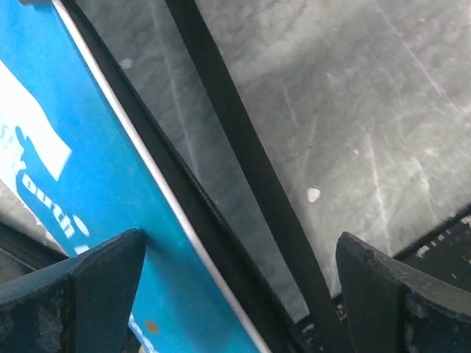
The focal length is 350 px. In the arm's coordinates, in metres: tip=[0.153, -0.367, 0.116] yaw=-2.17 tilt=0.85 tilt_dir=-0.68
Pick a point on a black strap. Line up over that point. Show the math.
Black strap: at (202, 48)
Where the gripper would land: (231, 213)
Error right in the image ~ -0.022 m
Error up in the image ~ 0.114 m
Image right, in the arm's axes = (cos(yaw), sin(yaw)) = (cos(-2.17), sin(-2.17)) = (-0.564, -0.826)
Image up, in the arm's axes = (-sin(yaw), cos(yaw)) = (0.826, -0.564)
Move = error right * image right + error up * image up = -0.022 * (-0.564, -0.826) + 0.114 * (0.826, -0.564) = (0.107, -0.046) m
Target = tip + move = (0.153, -0.367) + (0.107, -0.046) = (0.260, -0.413) m
Distance to move = sqrt(0.107**2 + (-0.046)**2) = 0.116 m
Lined up before the move (within 0.02 m)? 0.116 >= 0.02, so no
